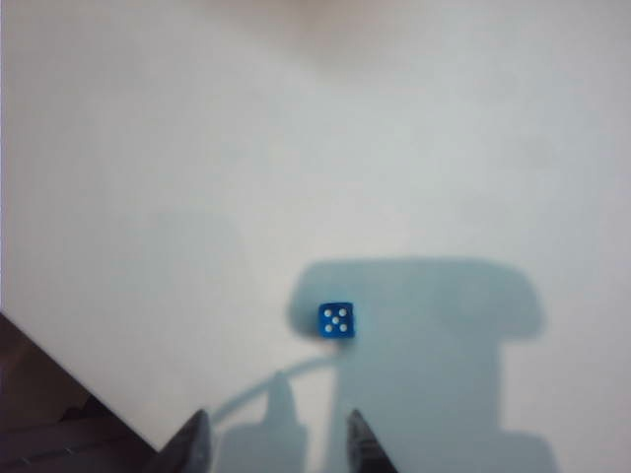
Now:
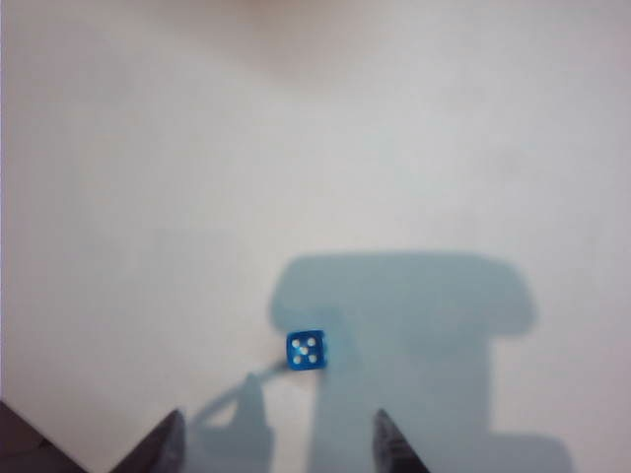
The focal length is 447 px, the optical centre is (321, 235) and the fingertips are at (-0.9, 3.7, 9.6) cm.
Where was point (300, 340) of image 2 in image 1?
[332, 310]
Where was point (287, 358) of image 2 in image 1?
[318, 327]
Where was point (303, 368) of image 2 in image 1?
[334, 336]
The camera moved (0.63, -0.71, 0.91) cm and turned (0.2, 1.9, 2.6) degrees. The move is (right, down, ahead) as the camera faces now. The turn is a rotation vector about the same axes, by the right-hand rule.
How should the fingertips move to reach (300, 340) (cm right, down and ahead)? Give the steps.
In image 1: (332, 310)
Lens distortion: small
With the camera's turn undone = (332, 310) rotated by (-0.2, -1.9, -2.6) degrees = (321, 311)
Parallax in y = 311 - 340 = -29 px
Pixels from centre = 311 - 235 = 76 px
Depth = (focal length * move down - pixels from centre * move ahead) / parallax = (447 * (-0.71) - 76 * 0.91) / (-29) = (-317.37 - 69.16) / (-29) = -386.53 / (-29) = 13.3 cm
Right of the camera = (x - centre x) * depth / focal length = (300 - 321) * 13.3 / 447 = -0.6 cm
Down from the camera = (y - centre y) * depth / focal length = (340 - 235) * 13.3 / 447 = 3.1 cm
Offset = (right, down, depth) - fingertips = (-0.6, 3.1, 13.3) - (-0.9, 3.7, 9.6) = (0.3, -0.6, 3.7) cm
Would closing now pinch that exact spot? no
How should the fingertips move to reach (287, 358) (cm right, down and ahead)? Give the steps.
In image 1: (318, 327)
Lens distortion: small
With the camera's turn undone = (318, 327) rotated by (-0.2, -1.9, -2.6) degrees = (307, 329)
Parallax in y = 329 - 358 = -29 px
Pixels from centre = 329 - 235 = 94 px
Depth = (focal length * move down - pixels from centre * move ahead) / parallax = (447 * (-0.71) - 94 * 0.91) / (-29) = (-317.37 - 85.54) / (-29) = -402.91 / (-29) = 13.9 cm
Right of the camera = (x - centre x) * depth / focal length = (287 - 321) * 13.9 / 447 = -1.1 cm
Down from the camera = (y - centre y) * depth / focal length = (358 - 235) * 13.9 / 447 = 3.8 cm
Offset = (right, down, depth) - fingertips = (-1.1, 3.8, 13.9) - (-0.9, 3.7, 9.6) = (-0.2, 0.1, 4.3) cm
Would closing now pinch that exact spot? no
